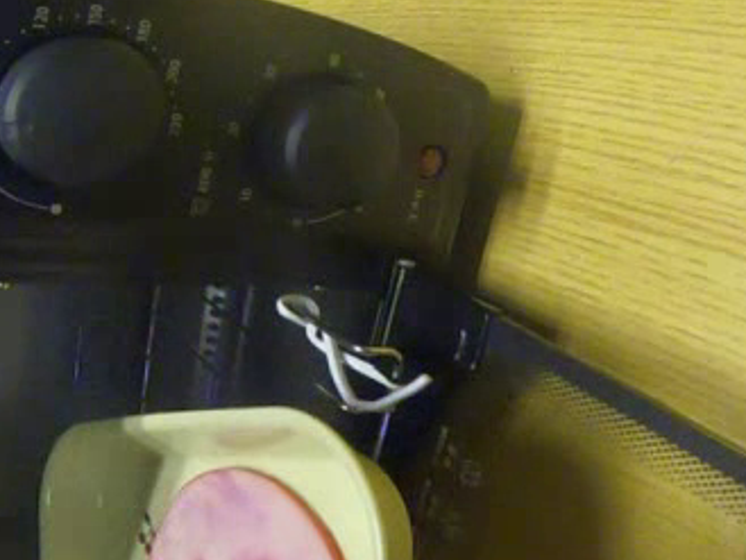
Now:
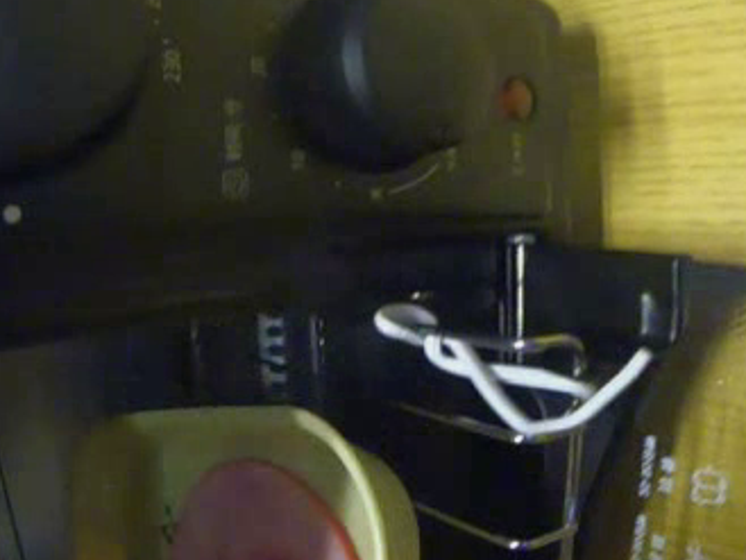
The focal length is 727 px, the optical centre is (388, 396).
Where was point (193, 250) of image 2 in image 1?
[162, 244]
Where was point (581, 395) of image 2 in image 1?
[389, 388]
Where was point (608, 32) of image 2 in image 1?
[531, 112]
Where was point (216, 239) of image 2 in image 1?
[178, 240]
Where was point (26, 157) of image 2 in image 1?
[72, 183]
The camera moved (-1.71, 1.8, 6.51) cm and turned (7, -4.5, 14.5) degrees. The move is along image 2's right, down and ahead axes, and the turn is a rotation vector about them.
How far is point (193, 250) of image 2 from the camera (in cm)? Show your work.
Match in image 1: (162, 244)
Lens distortion: too large to triangulate
Depth ≈ 10.8 cm
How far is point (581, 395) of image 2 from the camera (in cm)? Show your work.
Match in image 1: (389, 388)
Lens distortion: small
With the camera's turn undone = (389, 388) rotated by (-7, 4.5, -14.5) degrees = (455, 469)
Shift in x = 455 - 581 = -126 px
Pixels from centre = 455 - 388 = 67 px
Depth = (focal length * move right - pixels from centre * move ahead) / shift = (727 * (-1.71) - 67 * 6.51) / (-126) = (-1243.17 - 436.17) / (-126) = -1679.34 / (-126) = 13.3 cm
